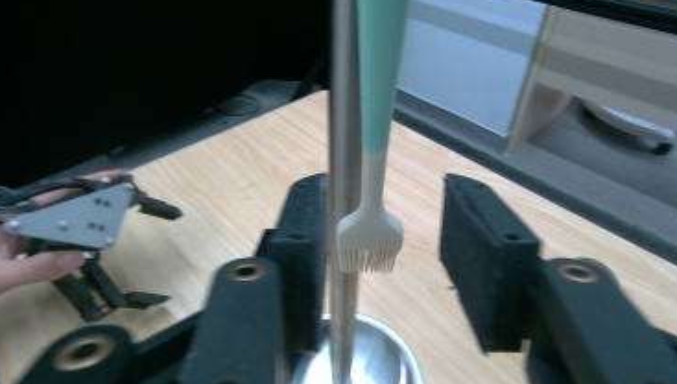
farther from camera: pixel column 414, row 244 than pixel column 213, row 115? nope
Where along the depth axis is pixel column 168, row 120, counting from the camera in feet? about 5.7 ft
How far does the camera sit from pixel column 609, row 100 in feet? about 4.3 ft
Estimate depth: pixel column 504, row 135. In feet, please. about 5.3 ft
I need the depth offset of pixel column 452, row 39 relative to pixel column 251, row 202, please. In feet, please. about 3.4 ft
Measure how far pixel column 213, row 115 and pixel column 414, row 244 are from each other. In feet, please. about 5.3 ft
